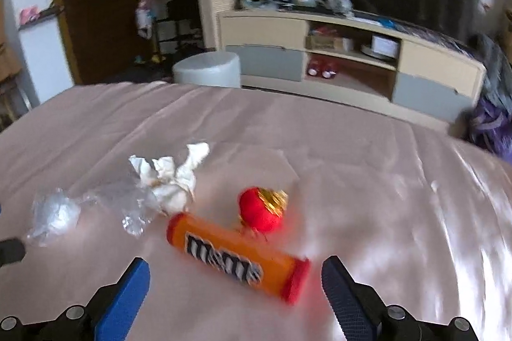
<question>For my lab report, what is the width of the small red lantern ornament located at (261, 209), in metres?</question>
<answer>0.033 m.</answer>
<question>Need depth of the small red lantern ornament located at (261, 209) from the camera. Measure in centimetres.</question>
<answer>17.6 cm.</answer>
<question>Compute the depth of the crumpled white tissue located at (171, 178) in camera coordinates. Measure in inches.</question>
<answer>8.5 in.</answer>
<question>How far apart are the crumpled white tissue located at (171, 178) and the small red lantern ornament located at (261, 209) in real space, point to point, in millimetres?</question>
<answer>86 mm.</answer>
